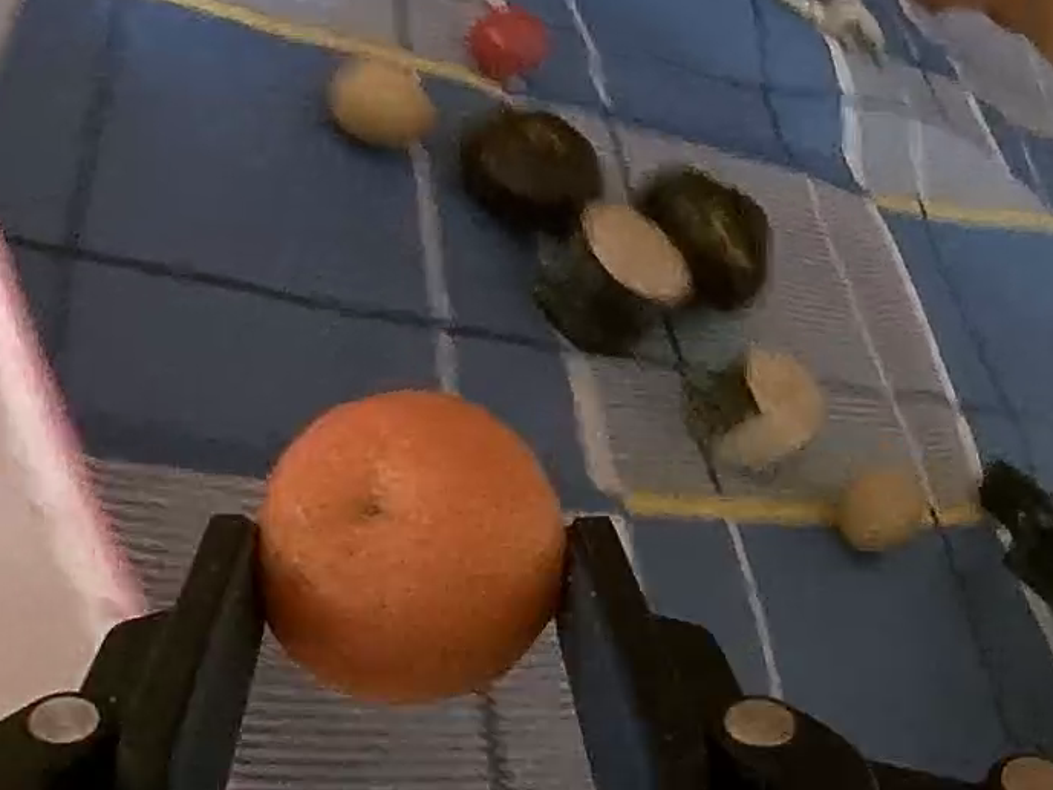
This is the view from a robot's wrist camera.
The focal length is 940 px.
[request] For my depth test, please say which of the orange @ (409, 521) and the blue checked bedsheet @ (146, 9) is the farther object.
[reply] the blue checked bedsheet
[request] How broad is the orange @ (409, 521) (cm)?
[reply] about 3.5 centimetres
